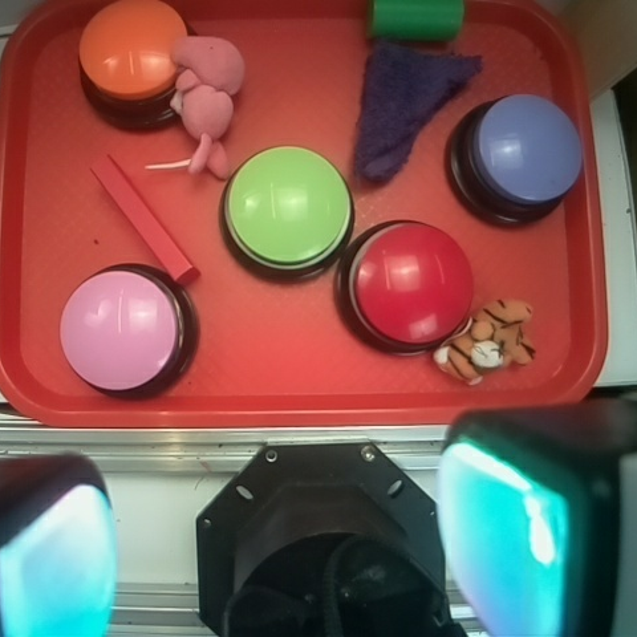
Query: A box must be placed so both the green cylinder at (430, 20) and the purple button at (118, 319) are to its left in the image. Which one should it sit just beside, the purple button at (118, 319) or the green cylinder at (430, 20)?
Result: the green cylinder
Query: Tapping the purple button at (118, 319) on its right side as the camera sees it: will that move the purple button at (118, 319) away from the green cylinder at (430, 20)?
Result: yes
